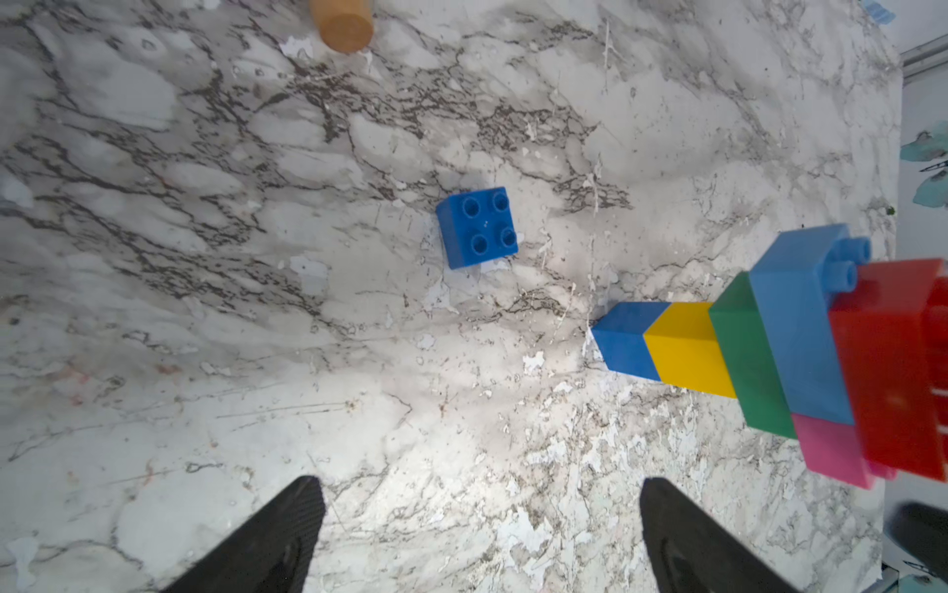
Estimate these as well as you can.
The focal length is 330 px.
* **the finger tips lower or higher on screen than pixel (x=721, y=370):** lower
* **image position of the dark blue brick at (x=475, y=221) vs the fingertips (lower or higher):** higher
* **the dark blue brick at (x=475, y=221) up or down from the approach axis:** up
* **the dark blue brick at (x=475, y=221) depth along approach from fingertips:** 0.097 metres
